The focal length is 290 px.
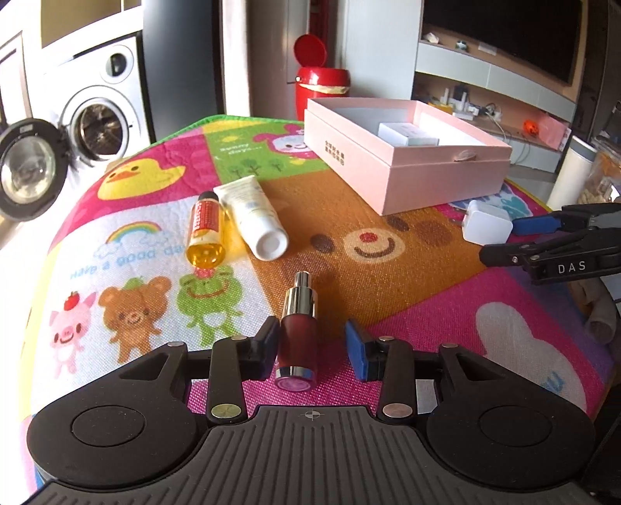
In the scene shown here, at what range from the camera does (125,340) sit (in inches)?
5.92

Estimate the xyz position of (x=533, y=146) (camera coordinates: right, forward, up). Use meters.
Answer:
(1.854, 1.753, 0.903)

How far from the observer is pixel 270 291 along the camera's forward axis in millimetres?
194

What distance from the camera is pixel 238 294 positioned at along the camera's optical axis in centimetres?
19.0

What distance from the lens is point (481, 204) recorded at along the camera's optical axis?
22.9 cm

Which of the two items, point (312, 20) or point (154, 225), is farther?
point (312, 20)

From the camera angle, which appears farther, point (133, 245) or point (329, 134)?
point (329, 134)

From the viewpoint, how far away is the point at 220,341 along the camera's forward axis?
0.094 m

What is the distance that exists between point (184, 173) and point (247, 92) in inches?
37.69

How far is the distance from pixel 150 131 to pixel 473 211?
53.28 inches

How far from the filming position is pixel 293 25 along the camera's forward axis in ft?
3.571

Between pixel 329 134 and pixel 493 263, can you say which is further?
pixel 329 134

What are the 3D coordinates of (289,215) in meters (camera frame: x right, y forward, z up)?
(-0.019, 0.261, 0.036)

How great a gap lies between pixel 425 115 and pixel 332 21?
4.917 feet

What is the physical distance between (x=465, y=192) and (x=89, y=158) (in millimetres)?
1624

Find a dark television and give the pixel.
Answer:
(504, 35)

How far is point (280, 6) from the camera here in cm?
99.1

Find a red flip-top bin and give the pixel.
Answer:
(320, 91)

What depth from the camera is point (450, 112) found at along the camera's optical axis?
1753 millimetres
